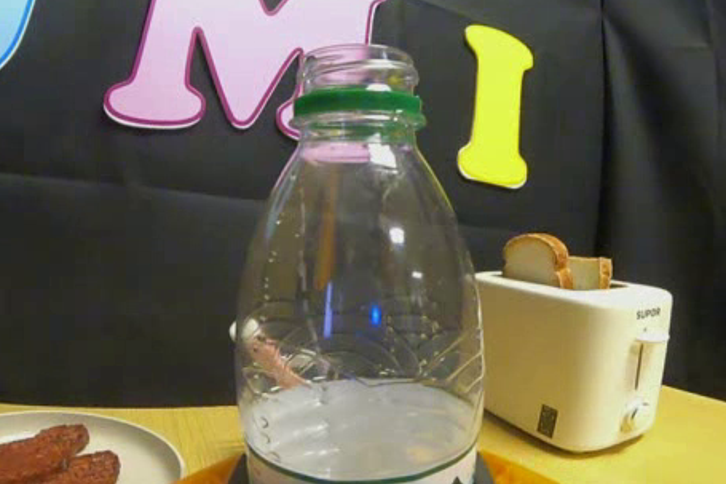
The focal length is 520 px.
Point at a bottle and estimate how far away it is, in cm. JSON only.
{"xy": [359, 318], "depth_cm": 10.1}
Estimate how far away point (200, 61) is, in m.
0.520
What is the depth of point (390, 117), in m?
0.110
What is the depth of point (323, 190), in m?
0.107
